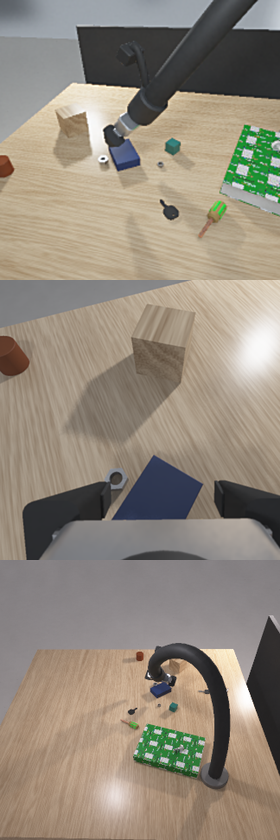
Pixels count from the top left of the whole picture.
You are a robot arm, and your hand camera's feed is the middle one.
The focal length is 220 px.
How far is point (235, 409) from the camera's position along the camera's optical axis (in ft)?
0.814

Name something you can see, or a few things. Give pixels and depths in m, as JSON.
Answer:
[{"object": "block", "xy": [162, 341], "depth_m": 0.226}, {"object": "box", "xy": [160, 494], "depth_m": 0.191}, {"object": "nut", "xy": [114, 473], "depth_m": 0.220}, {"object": "cylinder", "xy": [6, 355], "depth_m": 0.271}]

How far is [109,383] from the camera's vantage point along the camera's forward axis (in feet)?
0.920

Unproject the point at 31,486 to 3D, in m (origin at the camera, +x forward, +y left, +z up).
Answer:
(0.228, 0.104, -0.064)

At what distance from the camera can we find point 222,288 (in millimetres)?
361

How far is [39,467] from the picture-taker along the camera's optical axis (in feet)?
0.776

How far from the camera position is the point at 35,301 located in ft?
5.575

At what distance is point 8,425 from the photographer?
263 millimetres

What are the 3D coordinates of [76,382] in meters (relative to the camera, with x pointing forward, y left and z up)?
(0.285, 0.079, 0.048)

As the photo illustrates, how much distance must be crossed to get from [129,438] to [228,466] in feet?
0.360

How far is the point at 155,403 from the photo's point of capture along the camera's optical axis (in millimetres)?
261

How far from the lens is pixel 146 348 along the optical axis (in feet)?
0.784
